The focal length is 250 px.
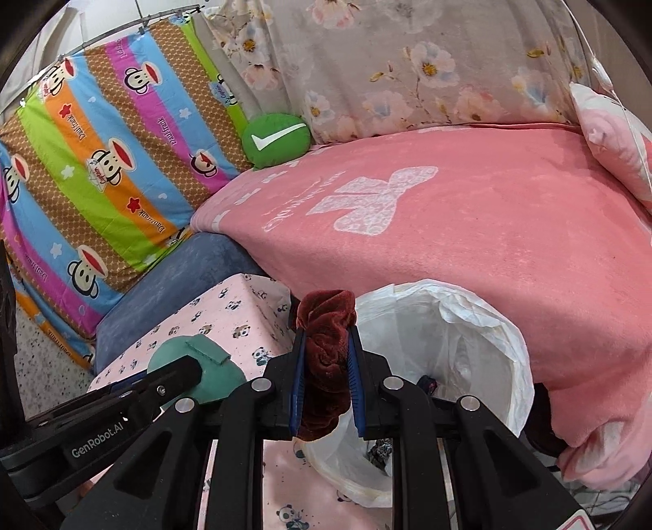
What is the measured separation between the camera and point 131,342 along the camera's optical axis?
1.957 ft

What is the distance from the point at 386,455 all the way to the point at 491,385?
7.92 inches

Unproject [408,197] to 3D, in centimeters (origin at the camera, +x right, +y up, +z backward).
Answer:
(15.1, 14.3, -43.9)

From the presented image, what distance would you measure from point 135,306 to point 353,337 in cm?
95.1

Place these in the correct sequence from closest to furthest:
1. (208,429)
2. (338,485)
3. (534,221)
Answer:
(208,429) → (338,485) → (534,221)

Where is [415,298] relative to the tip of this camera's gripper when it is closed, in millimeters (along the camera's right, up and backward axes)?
(110, 6, -178)

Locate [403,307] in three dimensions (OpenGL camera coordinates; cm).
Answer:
(9.9, -4.3, -32.0)

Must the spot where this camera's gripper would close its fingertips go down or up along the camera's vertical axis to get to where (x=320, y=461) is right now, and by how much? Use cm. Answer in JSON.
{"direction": "down", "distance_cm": 13.7}

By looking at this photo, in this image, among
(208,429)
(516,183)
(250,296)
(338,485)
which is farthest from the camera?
(250,296)

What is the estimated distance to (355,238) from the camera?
0.401 m

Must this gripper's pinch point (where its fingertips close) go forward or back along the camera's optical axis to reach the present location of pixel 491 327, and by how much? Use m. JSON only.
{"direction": "forward", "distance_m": 0.091}

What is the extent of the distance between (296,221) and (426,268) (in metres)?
0.313

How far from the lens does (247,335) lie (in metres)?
0.387

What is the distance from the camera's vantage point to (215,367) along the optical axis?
0.145m

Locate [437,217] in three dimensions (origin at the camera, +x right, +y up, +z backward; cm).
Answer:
(17.2, 8.9, -36.2)

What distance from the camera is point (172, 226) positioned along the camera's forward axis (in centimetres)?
99.3

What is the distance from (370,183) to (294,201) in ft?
0.685

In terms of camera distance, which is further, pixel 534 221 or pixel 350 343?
pixel 534 221

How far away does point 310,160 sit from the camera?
945 millimetres

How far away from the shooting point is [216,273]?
80.2 cm

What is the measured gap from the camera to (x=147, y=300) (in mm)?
722

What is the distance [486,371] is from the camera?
24.3cm

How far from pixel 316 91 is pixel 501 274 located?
105.5 cm

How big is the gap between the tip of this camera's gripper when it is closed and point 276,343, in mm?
287

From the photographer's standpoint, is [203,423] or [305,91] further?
[305,91]

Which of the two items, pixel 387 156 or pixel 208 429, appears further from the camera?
pixel 387 156

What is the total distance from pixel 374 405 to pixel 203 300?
55.1 centimetres
